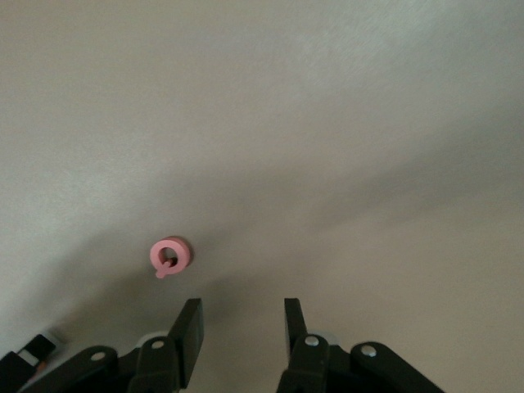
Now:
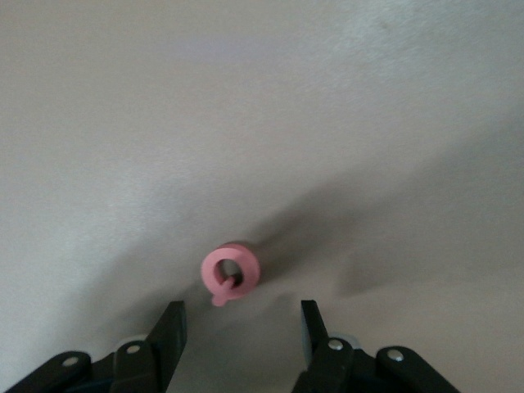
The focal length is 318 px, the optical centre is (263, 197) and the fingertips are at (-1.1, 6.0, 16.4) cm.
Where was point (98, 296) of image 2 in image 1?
[71, 266]
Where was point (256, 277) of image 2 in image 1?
[187, 260]
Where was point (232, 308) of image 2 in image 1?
[169, 279]
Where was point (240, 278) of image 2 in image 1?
[176, 260]
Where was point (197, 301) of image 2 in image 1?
[145, 274]
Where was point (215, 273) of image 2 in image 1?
[159, 256]
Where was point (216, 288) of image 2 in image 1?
[159, 266]
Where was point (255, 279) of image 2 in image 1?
[186, 262]
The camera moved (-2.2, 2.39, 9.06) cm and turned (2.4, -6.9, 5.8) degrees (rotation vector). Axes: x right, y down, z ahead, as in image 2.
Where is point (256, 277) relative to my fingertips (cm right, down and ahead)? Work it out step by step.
In image 1: (187, 260)
Lens distortion: small
Without the rotation = (187, 260) rotated by (-2.4, 6.9, -5.8) degrees = (233, 278)
Parallax in x = 233 - 256 = -23 px
Pixels from centre = 233 - 263 = -30 px
Depth = (focal length · move right - pixels from centre · move ahead) / parallax = (318 · (-2.2) - (-30) · 9.06) / (-23) = (-699.6 - (-271.8)) / (-23) = -427.8 / (-23) = 18.6 cm
Right of the camera = (x - centre x) · depth / focal length = (256 - 263) · 18.6 / 318 = -0.4 cm
Down from the camera = (y - centre y) · depth / focal length = (277 - 197) · 18.6 / 318 = 4.7 cm
Offset = (right, down, depth) - fingertips = (-0.4, 4.7, 18.6) - (-1.1, 6.0, 16.4) = (0.7, -1.3, 2.2) cm
Would closing now pinch that exact spot? no
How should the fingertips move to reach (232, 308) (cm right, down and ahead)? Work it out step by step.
In image 1: (169, 279)
Lens distortion: small, but the point shifts too little to triangulate reliably
Estimated depth ≈ 19.5 cm
Right of the camera = (x - centre x) · depth / focal length = (232 - 263) · 19.5 / 318 = -1.9 cm
Down from the camera = (y - centre y) · depth / focal length = (308 - 197) · 19.5 / 318 = 6.8 cm
Offset = (right, down, depth) - fingertips = (-1.9, 6.8, 19.5) - (-1.1, 6.0, 16.4) = (-0.8, 0.8, 3.1) cm
Would closing now pinch that exact spot? no
